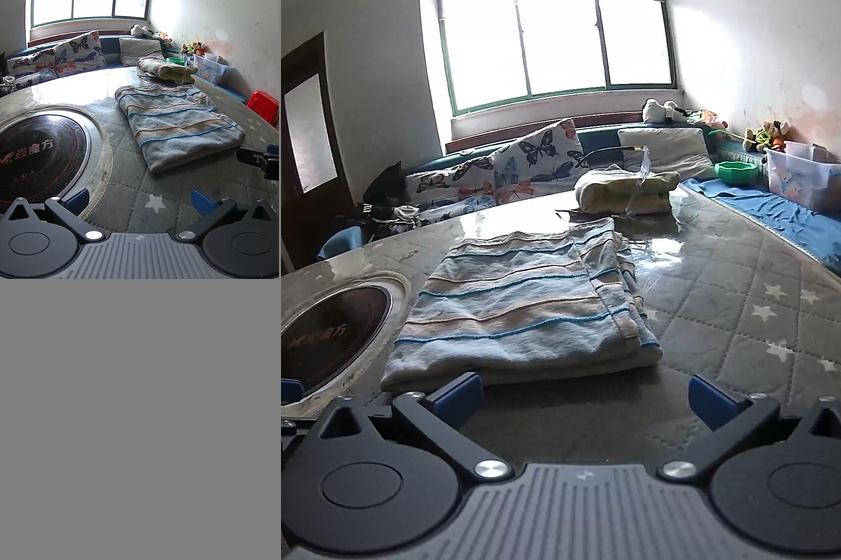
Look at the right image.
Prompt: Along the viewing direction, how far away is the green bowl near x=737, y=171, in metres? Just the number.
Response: 1.52

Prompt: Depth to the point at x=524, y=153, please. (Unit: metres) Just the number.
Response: 1.83

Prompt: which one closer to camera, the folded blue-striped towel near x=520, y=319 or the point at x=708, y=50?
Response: folded blue-striped towel near x=520, y=319

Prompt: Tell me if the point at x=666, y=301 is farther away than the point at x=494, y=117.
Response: no

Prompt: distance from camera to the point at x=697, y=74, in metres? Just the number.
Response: 2.16

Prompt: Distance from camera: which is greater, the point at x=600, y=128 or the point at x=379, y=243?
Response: point at x=600, y=128

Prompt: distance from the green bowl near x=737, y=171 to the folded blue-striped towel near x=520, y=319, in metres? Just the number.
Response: 1.76

